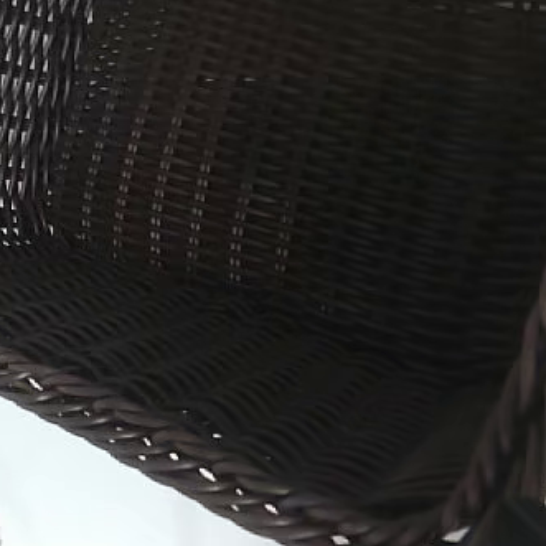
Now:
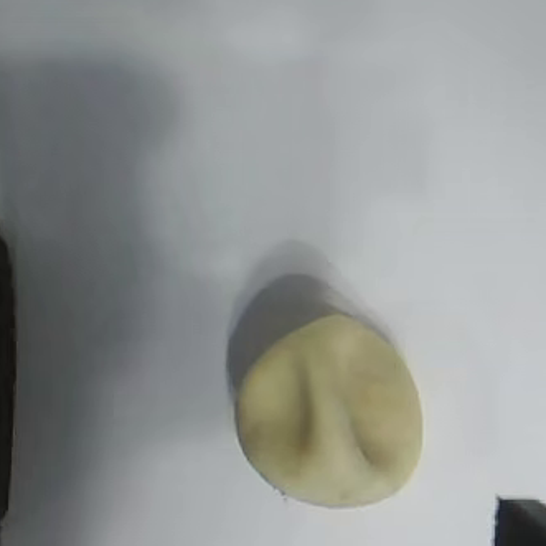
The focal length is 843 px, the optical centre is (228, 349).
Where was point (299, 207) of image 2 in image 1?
out of view
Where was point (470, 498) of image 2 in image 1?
out of view
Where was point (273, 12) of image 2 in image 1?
out of view
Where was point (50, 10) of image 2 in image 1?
out of view
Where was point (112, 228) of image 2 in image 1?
out of view
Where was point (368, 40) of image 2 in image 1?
out of view
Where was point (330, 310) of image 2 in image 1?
out of view
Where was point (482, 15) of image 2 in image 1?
out of view
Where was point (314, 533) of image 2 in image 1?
out of view
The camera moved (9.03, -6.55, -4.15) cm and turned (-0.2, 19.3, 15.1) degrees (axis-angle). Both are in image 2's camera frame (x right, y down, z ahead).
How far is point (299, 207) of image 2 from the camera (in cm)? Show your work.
Same point in image 1: out of view, so can't triangulate
Depth ≈ 30.0 cm
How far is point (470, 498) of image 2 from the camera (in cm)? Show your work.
Same point in image 1: out of view, so can't triangulate
Depth ≈ 28.4 cm
